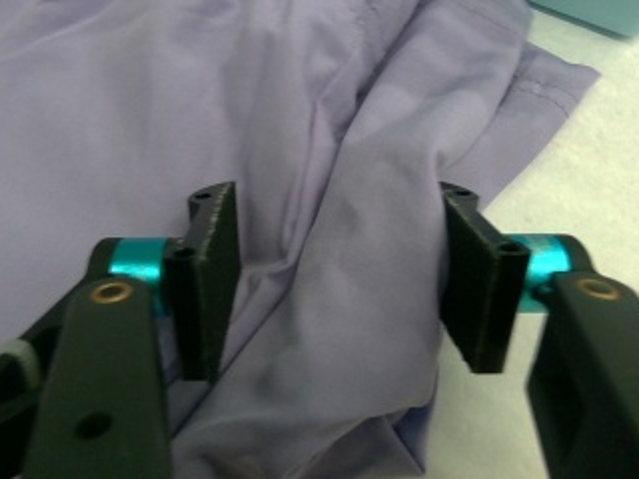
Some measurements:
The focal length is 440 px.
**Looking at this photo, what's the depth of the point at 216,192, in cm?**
8.8 cm.

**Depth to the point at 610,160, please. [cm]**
About 12.3 cm.

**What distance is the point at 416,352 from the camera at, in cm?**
The camera is 7.9 cm from the point at 416,352.

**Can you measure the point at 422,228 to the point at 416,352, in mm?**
Close to 23 mm.

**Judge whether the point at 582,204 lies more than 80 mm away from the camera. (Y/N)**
Y

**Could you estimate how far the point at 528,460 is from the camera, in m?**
Roughly 0.092 m.

